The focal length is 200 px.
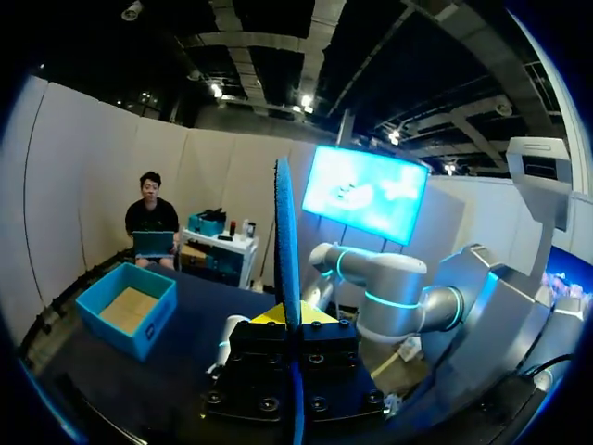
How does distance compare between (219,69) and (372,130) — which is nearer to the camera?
(219,69)

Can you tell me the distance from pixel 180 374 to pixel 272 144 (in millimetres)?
2266

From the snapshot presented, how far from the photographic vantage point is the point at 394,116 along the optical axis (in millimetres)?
3960

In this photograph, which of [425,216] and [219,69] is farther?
[219,69]

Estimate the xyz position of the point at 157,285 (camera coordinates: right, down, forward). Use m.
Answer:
(-0.615, 0.259, 0.689)

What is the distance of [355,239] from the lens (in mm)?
2043

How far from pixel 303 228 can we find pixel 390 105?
4152 millimetres

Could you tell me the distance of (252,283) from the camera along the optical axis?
2.44m

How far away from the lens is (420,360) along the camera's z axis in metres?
1.54

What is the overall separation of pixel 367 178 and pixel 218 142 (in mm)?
1897

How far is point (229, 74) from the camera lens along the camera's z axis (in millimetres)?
3883

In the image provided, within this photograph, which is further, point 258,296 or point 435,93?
point 435,93

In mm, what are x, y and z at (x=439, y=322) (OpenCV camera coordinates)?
(343, 226, 330)

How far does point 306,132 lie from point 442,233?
16.136 ft

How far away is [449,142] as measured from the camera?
3.69 meters

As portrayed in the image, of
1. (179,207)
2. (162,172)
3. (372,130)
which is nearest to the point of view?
(162,172)

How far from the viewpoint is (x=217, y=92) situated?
15.042 ft

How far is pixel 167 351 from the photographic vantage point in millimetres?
476

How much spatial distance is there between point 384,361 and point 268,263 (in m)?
1.82

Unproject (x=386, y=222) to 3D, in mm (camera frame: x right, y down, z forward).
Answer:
(737, -33, 1456)

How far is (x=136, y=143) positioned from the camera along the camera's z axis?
1.69m

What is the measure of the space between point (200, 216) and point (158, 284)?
50.01 inches

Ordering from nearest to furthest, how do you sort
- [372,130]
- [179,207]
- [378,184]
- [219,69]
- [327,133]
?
[378,184], [179,207], [219,69], [372,130], [327,133]
